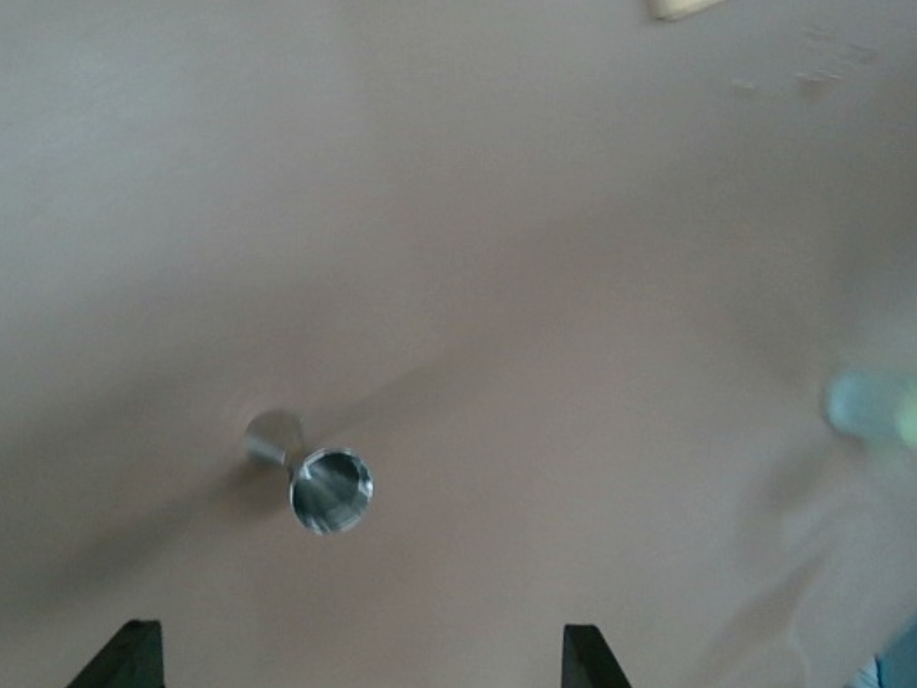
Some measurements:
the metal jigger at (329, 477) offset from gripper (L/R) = 3.4 centimeters left
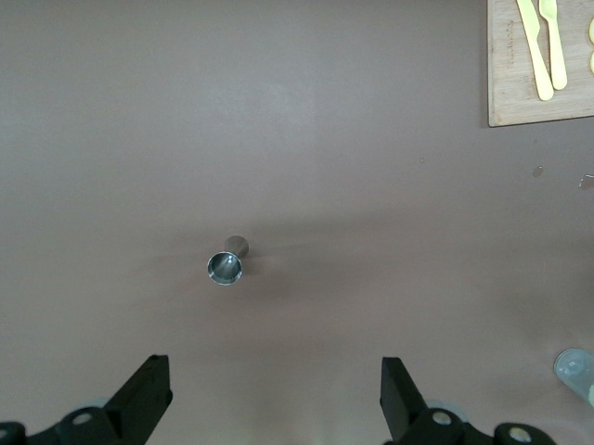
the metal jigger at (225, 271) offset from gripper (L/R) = 9.5 centimeters left
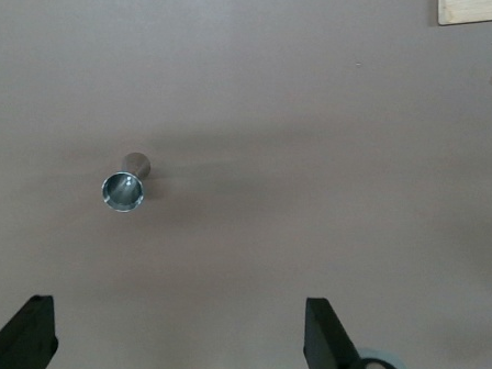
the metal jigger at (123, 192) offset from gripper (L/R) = 9.2 centimeters left
